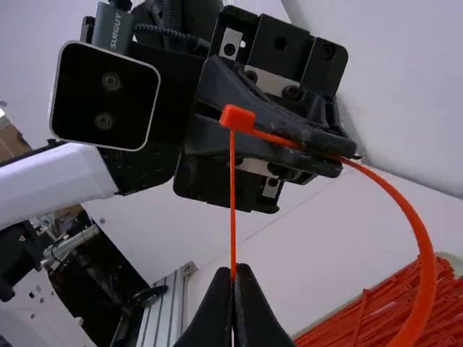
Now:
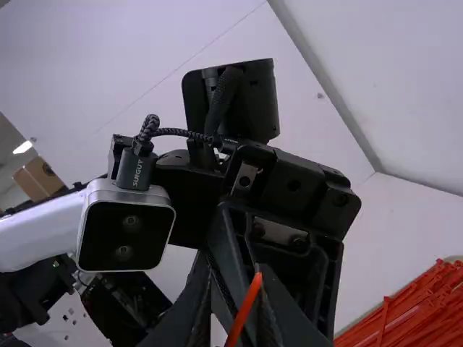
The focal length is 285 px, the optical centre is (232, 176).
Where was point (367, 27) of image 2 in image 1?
[370, 12]
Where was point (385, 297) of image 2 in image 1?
[364, 289]
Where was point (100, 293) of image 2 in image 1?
[75, 269]
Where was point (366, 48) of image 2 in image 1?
[367, 34]
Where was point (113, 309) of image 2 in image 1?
[88, 286]
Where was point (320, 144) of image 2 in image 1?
hidden
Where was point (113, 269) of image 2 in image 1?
moved
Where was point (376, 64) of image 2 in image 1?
[375, 53]
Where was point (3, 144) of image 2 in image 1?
out of view
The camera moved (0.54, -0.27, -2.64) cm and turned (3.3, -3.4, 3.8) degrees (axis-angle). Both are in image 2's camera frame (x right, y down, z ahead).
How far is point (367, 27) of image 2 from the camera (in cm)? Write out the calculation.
In image 1: (370, 12)
Lens distortion: small
With the camera's turn undone = (370, 12) rotated by (-3.3, 3.4, -3.8) degrees = (376, 20)
Parallax in x = 376 − 367 = 9 px, too small to triangulate
Depth by eye ≈ 58.4 cm
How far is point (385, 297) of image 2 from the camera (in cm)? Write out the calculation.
In image 1: (364, 289)
Lens distortion: small
With the camera's turn undone = (364, 289) rotated by (-3.3, 3.4, -3.8) degrees = (397, 302)
Parallax in x = 397 − 385 = 12 px
Pixels from centre = 397 − 232 = 165 px
Depth = (focal length × move right − pixels from centre × move ahead) ÷ parallax = (285 × 0.54 − 165 × (-2.64)) ÷ 12 = (153.9 − (-435.6)) ÷ 12 = 589.5 ÷ 12 = 49.1 cm
